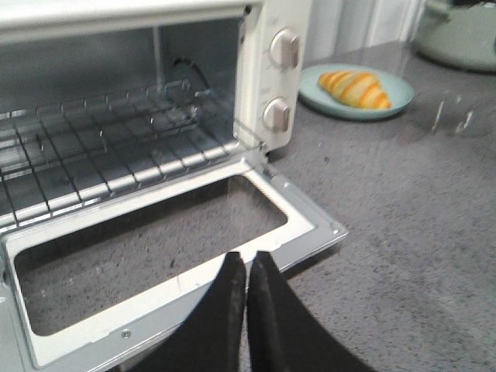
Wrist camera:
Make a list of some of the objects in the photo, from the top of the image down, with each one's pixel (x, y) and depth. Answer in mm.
- croissant: [358, 89]; 625 mm
- green plate: [401, 93]; 674 mm
- white toaster oven: [136, 138]; 461 mm

